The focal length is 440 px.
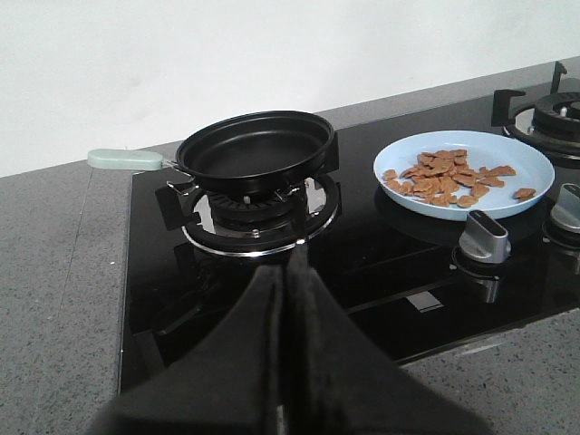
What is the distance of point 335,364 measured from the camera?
7.2 cm

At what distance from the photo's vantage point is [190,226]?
0.47m

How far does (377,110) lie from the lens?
2.455 ft

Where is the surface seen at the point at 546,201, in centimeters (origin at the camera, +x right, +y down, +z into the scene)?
(26.0, 0.4, 45.7)

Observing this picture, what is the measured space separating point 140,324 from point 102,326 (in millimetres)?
37

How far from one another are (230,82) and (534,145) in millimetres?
442

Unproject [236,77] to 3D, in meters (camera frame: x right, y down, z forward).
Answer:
(-0.087, -0.191, 0.708)

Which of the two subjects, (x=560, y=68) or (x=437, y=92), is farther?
(x=437, y=92)

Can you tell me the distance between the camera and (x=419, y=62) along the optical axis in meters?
0.78

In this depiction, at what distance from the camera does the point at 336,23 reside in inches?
27.92

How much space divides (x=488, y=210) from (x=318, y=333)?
0.38 metres

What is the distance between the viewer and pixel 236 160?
0.51 m

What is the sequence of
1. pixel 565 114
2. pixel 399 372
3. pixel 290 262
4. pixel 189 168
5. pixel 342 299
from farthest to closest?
1. pixel 565 114
2. pixel 189 168
3. pixel 342 299
4. pixel 290 262
5. pixel 399 372

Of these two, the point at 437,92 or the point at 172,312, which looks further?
the point at 437,92

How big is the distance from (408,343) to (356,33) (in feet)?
1.79

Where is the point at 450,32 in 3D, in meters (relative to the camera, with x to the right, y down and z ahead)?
(0.275, -0.284, 0.770)

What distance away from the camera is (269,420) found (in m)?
0.07

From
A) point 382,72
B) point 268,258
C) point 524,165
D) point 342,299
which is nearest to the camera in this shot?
point 342,299

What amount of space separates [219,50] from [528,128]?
0.45m

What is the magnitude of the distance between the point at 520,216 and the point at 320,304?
16.17 inches

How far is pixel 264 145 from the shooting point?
1.721ft

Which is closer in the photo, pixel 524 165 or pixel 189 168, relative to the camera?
pixel 189 168

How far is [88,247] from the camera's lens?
49.5 centimetres
